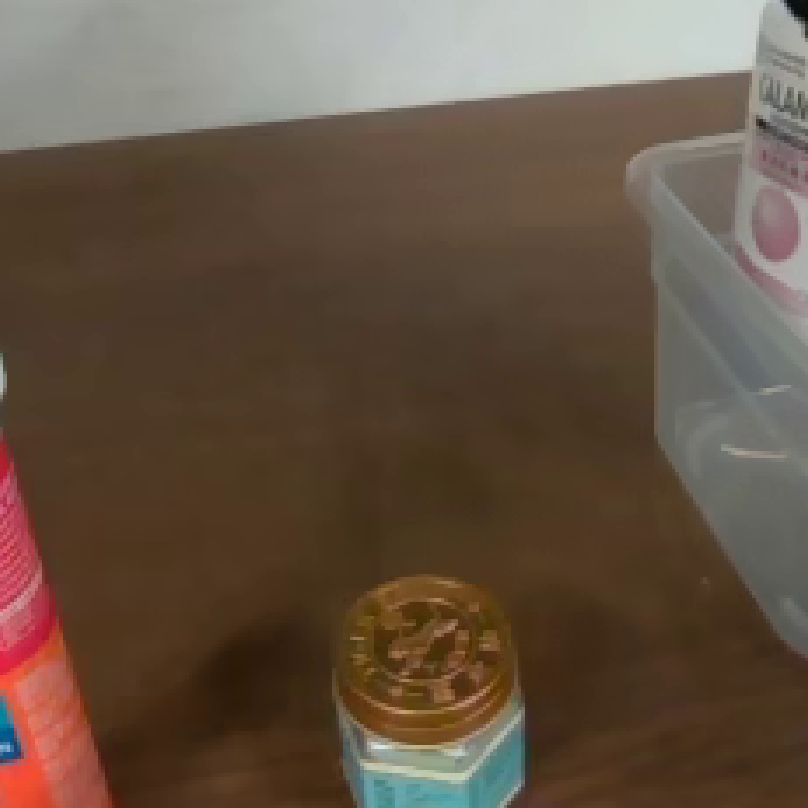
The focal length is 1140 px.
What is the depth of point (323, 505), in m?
0.36
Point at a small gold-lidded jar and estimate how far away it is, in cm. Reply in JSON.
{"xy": [424, 641], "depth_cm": 24.6}
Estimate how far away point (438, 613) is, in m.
0.25
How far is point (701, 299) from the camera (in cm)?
30.0
